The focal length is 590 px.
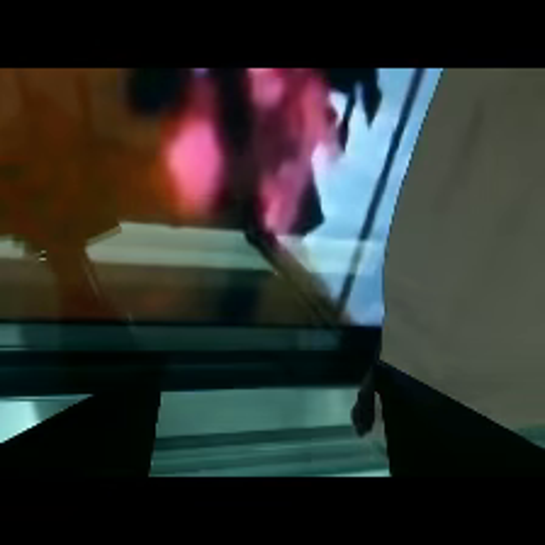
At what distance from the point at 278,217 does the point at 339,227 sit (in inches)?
1.09

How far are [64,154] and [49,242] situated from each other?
0.032 metres

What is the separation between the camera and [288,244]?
0.238 m

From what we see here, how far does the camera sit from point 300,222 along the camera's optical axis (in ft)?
0.770

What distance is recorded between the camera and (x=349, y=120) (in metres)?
0.222

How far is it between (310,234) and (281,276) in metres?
0.021

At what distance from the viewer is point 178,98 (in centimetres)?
20.0

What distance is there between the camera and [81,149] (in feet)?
0.650

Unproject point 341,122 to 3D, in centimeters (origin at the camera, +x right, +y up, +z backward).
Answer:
(3.3, 6.0, -22.2)

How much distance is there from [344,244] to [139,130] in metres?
0.096

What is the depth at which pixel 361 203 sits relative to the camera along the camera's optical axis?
0.785 ft

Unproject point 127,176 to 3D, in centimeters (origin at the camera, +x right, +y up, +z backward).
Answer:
(-4.5, 3.7, -20.7)

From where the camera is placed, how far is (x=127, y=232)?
0.708 ft

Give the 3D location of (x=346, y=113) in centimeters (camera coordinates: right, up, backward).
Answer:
(3.5, 6.4, -22.1)

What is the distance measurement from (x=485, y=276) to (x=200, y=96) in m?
0.160

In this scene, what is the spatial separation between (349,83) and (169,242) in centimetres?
8.9

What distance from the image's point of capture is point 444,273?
0.269 metres

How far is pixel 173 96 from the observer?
0.200m
